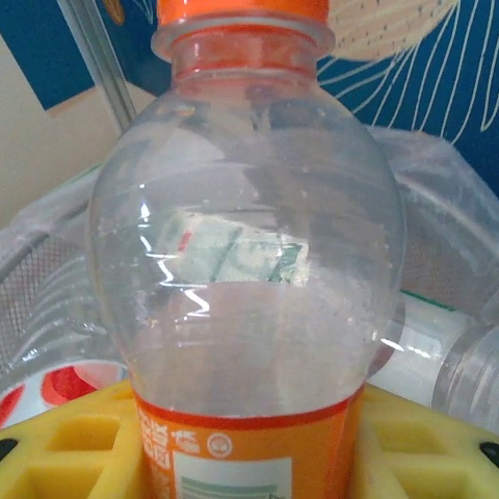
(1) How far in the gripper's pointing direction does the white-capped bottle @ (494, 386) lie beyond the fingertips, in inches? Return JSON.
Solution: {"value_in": 1.0}
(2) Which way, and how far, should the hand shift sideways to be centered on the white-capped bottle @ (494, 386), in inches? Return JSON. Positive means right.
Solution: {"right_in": 3.0}
